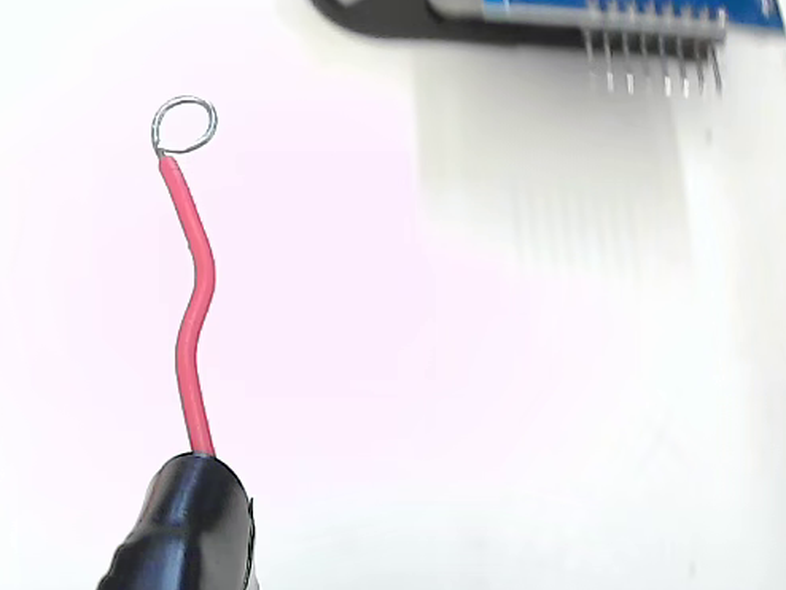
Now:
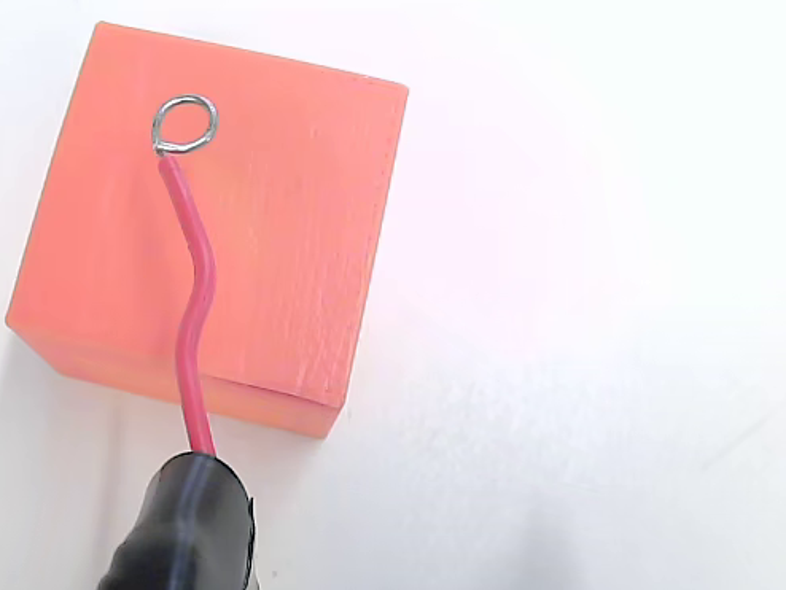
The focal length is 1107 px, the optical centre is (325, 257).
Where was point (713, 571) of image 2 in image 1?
[119, 345]
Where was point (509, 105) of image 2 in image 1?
[7, 111]
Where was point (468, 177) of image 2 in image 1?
out of view
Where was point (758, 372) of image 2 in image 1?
[151, 226]
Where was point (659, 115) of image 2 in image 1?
[96, 97]
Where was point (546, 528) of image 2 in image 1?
[10, 324]
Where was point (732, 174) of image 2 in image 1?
[142, 119]
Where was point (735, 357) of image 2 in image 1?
[135, 219]
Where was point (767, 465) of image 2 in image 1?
[158, 279]
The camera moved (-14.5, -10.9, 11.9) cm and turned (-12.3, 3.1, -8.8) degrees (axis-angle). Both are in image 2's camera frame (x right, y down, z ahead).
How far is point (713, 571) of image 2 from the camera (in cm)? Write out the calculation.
Match in image 1: (119, 345)
Lens distortion: too large to triangulate
Depth by eye ≈ 18.3 cm
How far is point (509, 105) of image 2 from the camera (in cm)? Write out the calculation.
Match in image 1: (7, 111)
Lens distortion: too large to triangulate
Depth by eye ≈ 20.5 cm
